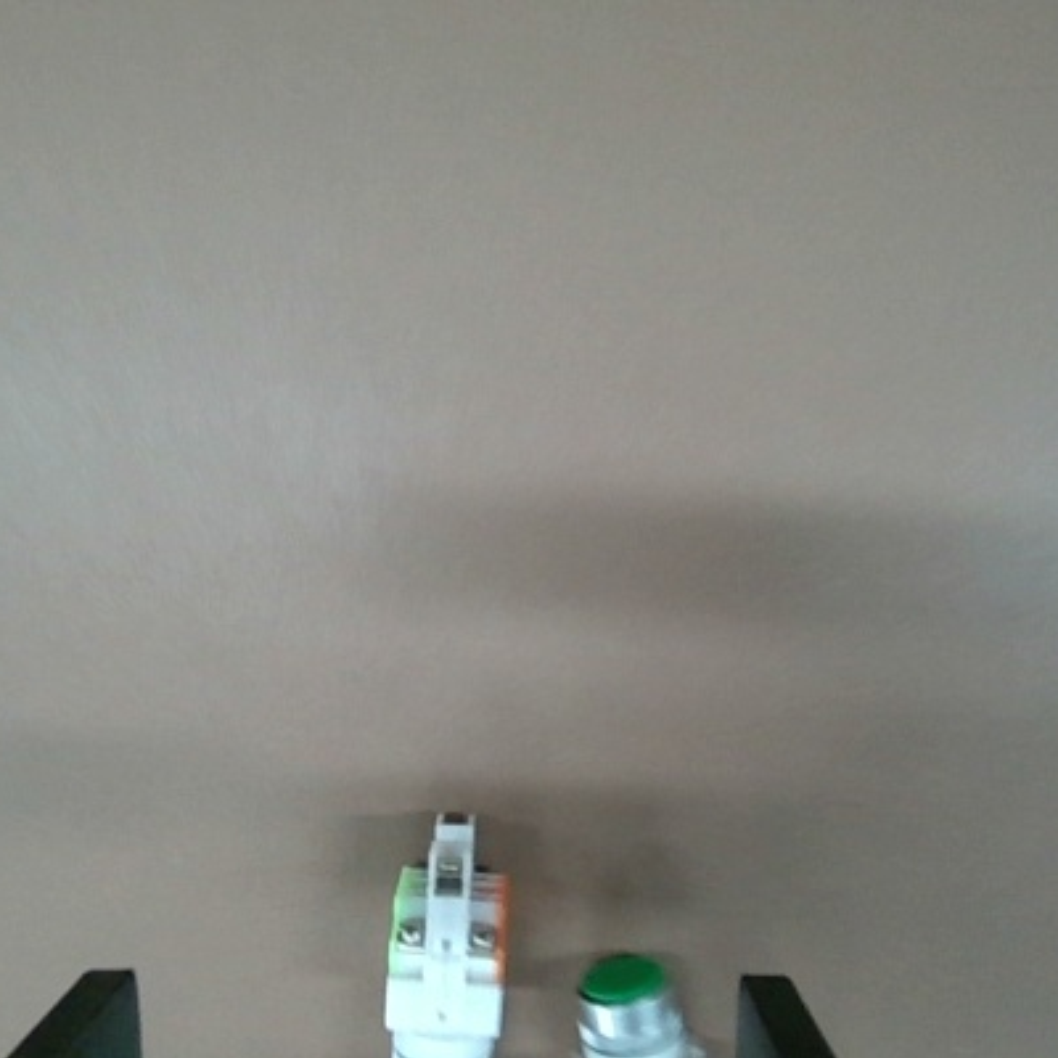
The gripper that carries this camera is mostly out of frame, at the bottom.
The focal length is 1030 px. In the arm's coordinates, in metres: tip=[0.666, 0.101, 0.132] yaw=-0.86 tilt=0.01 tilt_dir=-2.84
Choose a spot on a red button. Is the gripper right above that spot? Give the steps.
Red button: pixel (445, 987)
Spot straight below the gripper: (467, 830)
Error right in the image ≈ -0.006 m
Error up in the image ≈ -0.038 m
Image right, in the arm's axes = (cos(yaw), sin(yaw)) = (cos(-0.86), sin(-0.86)) = (0.652, -0.758)
Image up, in the arm's axes = (-sin(yaw), cos(yaw)) = (0.758, 0.652)
Move = error right × image right + error up × image up = -0.006 × (0.652, -0.758) + (-0.038) × (0.758, 0.652) = (-0.033, -0.020) m
Target = tip + move = (0.666, 0.101) + (-0.033, -0.020) = (0.633, 0.081) m
Length of the move = √((-0.033)² + (-0.020)²) = 0.039 m
Lined up (within 0.02 m)? 0.039 ≥ 0.02, so no
